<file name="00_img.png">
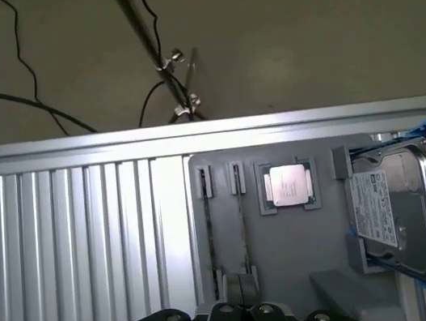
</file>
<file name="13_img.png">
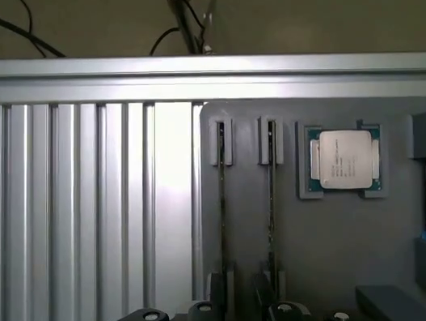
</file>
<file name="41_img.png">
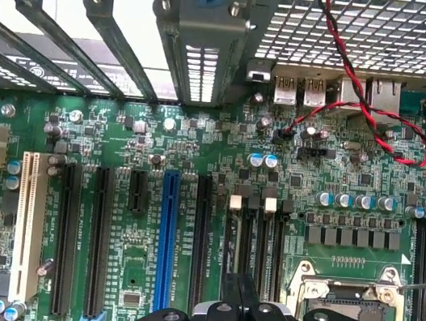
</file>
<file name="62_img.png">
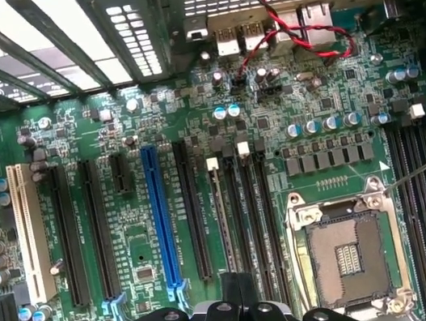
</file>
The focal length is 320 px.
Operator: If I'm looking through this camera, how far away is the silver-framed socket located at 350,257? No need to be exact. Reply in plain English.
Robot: 21 centimeters or so.
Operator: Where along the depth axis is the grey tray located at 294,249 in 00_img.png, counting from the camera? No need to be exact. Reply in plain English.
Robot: Somewhere near 34 centimeters.
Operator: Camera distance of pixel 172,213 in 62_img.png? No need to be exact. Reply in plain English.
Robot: Roughly 21 centimeters from the viewpoint.
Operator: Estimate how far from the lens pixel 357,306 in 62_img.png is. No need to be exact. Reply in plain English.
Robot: Roughly 21 centimeters.
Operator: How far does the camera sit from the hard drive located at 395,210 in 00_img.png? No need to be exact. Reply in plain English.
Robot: 24 centimeters from the camera.
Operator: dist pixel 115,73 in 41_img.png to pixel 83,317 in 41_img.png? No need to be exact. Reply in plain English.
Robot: Straight line: 14 centimeters.
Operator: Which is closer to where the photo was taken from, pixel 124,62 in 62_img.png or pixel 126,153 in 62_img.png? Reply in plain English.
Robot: That's pixel 124,62 in 62_img.png.
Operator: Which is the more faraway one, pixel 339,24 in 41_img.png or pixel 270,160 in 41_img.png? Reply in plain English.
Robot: I'd go with pixel 270,160 in 41_img.png.
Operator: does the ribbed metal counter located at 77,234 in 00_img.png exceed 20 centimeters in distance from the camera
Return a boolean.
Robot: true
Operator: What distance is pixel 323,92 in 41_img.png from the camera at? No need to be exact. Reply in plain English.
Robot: Looks like 19 centimeters.
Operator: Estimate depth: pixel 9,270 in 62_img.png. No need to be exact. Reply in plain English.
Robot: Around 20 centimeters.
